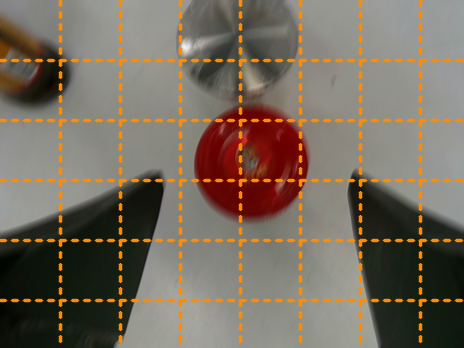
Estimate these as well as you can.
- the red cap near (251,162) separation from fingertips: 0.051 meters
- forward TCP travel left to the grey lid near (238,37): 0.086 meters
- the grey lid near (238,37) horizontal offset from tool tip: left 0.012 meters
